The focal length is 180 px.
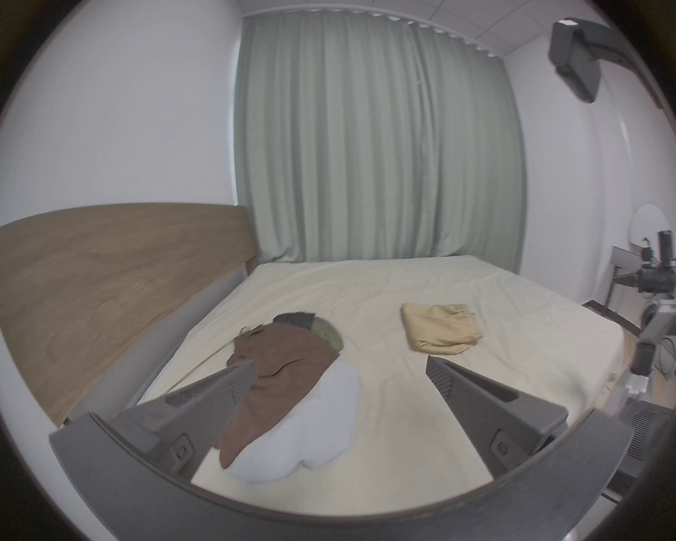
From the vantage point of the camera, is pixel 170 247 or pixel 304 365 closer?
pixel 304 365

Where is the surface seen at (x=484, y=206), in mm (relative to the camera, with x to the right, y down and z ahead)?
(1396, -621, 1397)

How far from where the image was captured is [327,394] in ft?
1.094

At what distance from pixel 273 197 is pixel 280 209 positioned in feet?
0.350

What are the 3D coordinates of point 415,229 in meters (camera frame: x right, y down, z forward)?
(0.676, -0.359, 1.489)

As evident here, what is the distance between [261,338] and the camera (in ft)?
1.559

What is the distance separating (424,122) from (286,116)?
1.108 metres

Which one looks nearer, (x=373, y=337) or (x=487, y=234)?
(x=373, y=337)

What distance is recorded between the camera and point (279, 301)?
800mm

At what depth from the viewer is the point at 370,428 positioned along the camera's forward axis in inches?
11.18

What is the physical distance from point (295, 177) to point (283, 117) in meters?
0.488

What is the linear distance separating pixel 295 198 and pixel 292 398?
1320 mm

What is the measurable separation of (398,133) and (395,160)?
9.38 inches

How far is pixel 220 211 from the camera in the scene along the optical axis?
0.904 m

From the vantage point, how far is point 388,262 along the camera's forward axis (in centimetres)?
142.1

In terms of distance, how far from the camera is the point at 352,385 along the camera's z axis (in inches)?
14.65

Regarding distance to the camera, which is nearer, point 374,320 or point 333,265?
point 374,320

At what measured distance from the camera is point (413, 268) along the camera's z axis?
1247 millimetres

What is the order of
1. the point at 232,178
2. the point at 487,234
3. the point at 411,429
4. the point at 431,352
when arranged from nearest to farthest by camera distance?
the point at 411,429, the point at 431,352, the point at 232,178, the point at 487,234

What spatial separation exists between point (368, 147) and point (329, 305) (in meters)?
1.213

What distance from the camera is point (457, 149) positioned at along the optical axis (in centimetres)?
123.4

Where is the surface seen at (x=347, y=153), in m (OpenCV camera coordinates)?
(0.074, -0.915, 1.265)

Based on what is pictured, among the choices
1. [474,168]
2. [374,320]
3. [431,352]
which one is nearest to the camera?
[431,352]
